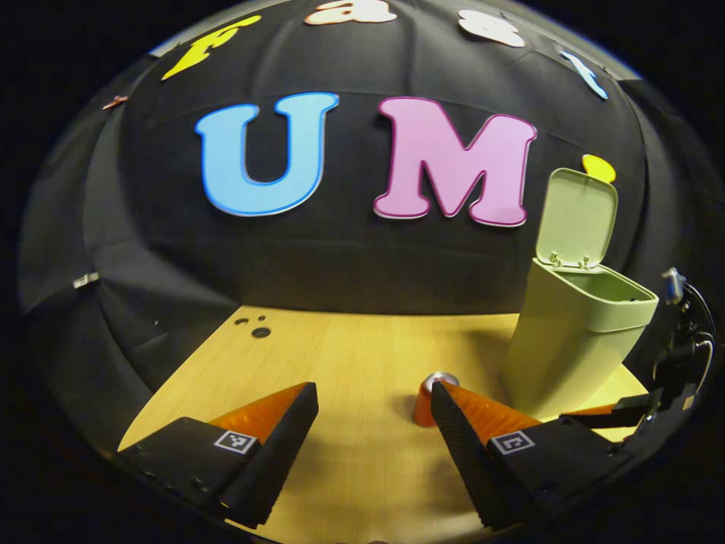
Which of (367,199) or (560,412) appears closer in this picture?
(560,412)

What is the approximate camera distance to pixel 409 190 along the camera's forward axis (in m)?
0.482

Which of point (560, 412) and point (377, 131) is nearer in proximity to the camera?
point (560, 412)

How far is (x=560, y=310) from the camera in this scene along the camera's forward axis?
24.1 centimetres

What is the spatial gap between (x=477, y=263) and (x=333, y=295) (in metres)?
0.382

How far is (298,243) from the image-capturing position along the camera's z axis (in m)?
0.557

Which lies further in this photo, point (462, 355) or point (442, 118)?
point (462, 355)

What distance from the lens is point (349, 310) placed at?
669 mm

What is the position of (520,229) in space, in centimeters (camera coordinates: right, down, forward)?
(37.8, -12.1, 49.4)

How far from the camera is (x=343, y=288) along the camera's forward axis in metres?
0.625

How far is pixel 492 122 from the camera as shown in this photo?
1.280 feet

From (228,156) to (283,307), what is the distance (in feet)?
1.619

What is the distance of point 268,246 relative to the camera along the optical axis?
1.849 feet

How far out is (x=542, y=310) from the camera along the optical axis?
295 mm

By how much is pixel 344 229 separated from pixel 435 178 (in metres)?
0.233

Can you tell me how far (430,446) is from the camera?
279 mm

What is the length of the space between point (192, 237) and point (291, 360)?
0.447 meters

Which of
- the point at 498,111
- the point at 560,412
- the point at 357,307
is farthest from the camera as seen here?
the point at 357,307

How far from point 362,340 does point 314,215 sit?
1.163ft

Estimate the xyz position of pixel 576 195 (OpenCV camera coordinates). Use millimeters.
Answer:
(380, -163, 289)

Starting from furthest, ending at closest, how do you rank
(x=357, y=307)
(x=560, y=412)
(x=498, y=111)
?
(x=357, y=307)
(x=498, y=111)
(x=560, y=412)

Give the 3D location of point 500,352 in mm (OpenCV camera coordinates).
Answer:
(334, 224, 501)

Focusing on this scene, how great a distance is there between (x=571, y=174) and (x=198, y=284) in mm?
955
